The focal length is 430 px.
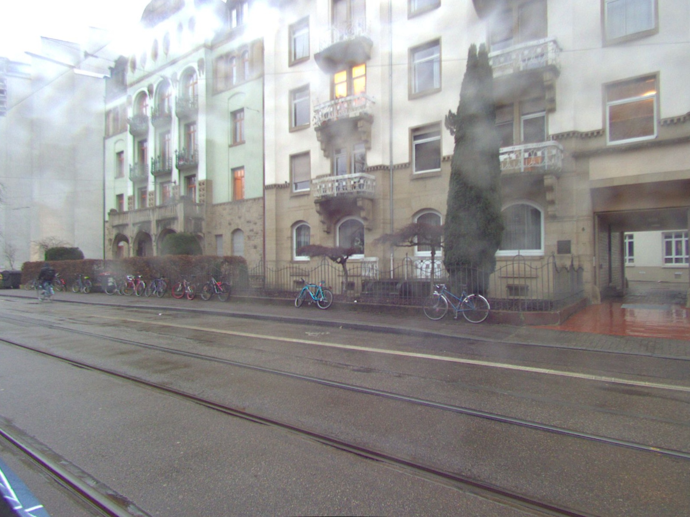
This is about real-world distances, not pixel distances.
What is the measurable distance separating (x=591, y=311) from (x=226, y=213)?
20.3 m

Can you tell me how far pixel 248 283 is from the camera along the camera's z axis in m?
21.0

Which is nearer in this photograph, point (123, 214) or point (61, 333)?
point (61, 333)

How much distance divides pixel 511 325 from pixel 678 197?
27.0 ft

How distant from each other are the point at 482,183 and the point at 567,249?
547 centimetres

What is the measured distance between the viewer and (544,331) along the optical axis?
986cm

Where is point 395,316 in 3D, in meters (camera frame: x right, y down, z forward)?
(1.44, 1.59, 12.31)

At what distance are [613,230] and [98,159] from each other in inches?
1692

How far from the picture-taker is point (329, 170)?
21328mm

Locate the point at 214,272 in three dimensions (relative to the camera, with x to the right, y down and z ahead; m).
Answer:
(-6.02, 0.64, 19.78)

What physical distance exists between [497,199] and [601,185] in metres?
5.39

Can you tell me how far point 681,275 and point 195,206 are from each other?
34542 mm

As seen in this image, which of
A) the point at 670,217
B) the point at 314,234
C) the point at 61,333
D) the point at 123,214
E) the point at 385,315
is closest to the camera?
the point at 61,333

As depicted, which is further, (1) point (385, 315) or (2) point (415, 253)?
(2) point (415, 253)

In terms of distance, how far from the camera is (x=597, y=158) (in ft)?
47.6

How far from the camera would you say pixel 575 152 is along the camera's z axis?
14854mm

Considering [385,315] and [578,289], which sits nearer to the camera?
[385,315]

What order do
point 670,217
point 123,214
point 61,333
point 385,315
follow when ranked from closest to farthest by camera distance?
point 61,333, point 385,315, point 670,217, point 123,214

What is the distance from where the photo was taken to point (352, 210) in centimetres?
2043

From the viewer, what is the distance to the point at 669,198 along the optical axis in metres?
14.1

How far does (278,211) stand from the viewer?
23.8m

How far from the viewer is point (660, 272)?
108 ft

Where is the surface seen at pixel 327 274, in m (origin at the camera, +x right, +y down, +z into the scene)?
(-0.90, 0.78, 21.27)
